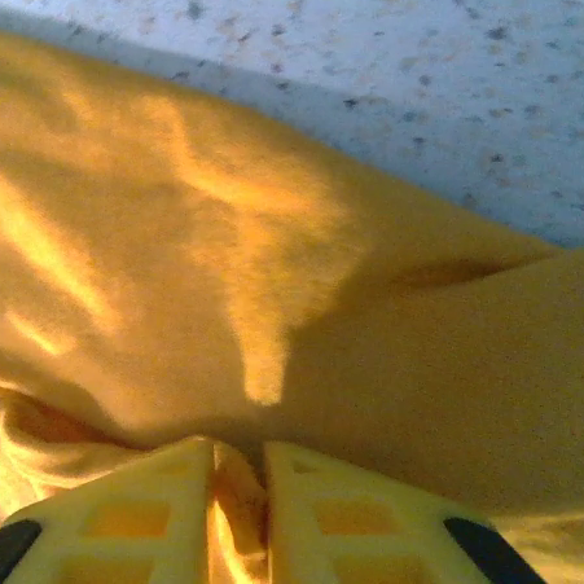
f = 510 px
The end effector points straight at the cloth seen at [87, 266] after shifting 3.3 cm left and 2.6 cm up.
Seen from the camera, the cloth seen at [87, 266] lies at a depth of 11.0 cm.
